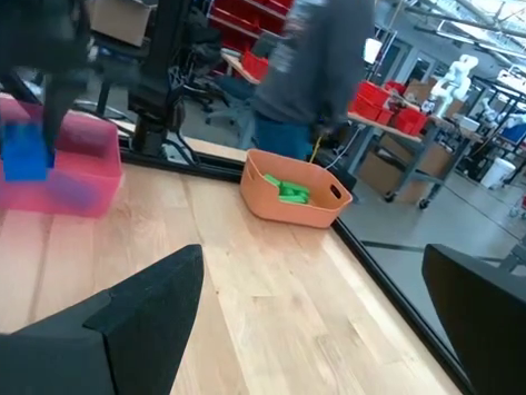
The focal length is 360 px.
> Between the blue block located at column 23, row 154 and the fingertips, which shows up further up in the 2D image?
The blue block located at column 23, row 154 is further up in the 2D image.
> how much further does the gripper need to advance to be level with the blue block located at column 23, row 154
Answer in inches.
About 9 in, forward only.
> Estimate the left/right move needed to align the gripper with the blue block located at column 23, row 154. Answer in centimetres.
25 cm to the left to line up with the blue block located at column 23, row 154.
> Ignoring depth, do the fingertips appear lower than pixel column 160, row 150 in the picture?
Yes.
